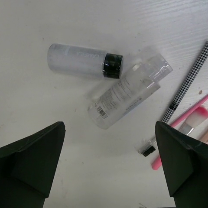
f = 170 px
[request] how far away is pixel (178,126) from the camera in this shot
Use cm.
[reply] Approx. 24 centimetres
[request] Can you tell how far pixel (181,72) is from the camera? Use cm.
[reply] Approx. 21 centimetres
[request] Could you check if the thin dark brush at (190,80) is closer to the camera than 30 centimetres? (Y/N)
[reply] Y
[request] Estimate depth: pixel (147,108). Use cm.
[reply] Approx. 24 centimetres
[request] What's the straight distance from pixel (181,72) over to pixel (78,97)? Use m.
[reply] Approx. 0.15 metres
